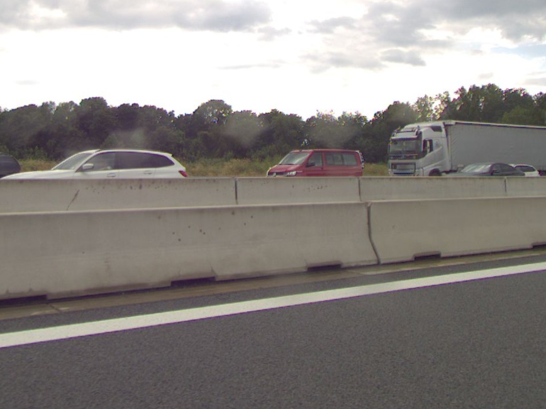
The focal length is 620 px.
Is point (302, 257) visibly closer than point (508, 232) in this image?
Yes

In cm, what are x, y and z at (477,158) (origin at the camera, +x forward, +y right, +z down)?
(4274, 1270, -294)

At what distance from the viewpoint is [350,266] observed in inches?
332

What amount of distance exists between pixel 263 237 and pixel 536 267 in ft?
12.5

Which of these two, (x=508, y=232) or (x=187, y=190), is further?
(x=187, y=190)

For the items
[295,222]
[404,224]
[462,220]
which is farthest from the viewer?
[462,220]

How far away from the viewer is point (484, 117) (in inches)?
1705

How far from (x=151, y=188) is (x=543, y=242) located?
673 cm

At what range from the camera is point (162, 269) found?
666 cm

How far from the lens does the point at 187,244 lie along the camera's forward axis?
702 centimetres

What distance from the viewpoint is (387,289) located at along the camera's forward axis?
24.1 feet

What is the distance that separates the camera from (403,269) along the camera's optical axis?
312 inches

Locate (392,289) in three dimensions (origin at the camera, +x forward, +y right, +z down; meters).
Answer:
(7.25, 1.25, 0.88)

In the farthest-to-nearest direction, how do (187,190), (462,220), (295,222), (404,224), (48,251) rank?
(187,190) > (462,220) > (404,224) > (295,222) > (48,251)

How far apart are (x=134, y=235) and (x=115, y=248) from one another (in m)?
0.26

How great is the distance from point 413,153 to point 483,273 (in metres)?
32.4

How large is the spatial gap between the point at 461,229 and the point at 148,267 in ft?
18.5

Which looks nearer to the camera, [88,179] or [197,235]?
[197,235]

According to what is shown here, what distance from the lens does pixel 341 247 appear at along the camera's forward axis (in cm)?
854

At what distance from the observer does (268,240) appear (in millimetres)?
7795

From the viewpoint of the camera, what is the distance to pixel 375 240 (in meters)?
9.01

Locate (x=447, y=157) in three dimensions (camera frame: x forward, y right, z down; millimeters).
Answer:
(41023, 10479, -2906)

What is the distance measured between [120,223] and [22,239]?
109 centimetres
